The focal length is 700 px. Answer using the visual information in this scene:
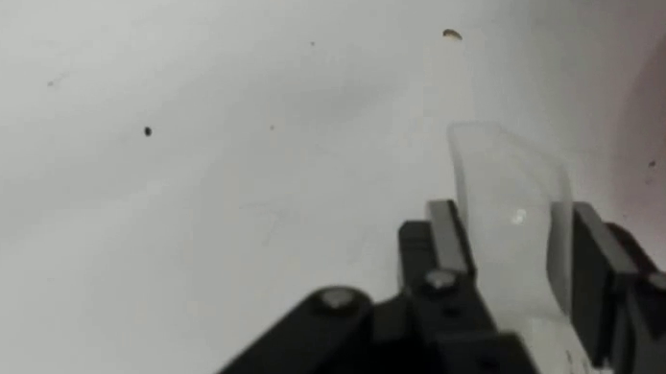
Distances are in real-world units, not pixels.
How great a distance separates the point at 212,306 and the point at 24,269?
0.07m

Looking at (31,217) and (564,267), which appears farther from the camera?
(31,217)

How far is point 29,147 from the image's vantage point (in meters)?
0.25

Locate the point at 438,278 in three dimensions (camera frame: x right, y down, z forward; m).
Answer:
(0.019, 0.017, 0.128)

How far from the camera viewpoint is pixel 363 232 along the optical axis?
0.821 ft

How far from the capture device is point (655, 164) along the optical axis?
0.819 feet

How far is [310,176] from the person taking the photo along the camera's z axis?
0.823 ft

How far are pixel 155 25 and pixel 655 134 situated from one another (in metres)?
0.18

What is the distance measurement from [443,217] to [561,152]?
0.11m

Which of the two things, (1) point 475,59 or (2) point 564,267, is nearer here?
(2) point 564,267

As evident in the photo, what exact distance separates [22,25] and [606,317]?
215 millimetres

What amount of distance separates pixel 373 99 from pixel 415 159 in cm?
2.6

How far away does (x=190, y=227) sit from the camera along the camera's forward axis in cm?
25.1

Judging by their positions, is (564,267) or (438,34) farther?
(438,34)

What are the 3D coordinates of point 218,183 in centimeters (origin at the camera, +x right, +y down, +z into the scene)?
(-4.0, -0.1, 25.1)

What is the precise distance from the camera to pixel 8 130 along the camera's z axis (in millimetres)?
251

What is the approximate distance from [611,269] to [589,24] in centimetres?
14.3

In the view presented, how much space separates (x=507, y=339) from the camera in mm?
103

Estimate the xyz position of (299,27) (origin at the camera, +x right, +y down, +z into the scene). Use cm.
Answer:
(-1.2, -5.7, 25.2)

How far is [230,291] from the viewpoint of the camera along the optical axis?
0.25 metres

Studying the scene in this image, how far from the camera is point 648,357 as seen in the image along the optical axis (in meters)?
0.12
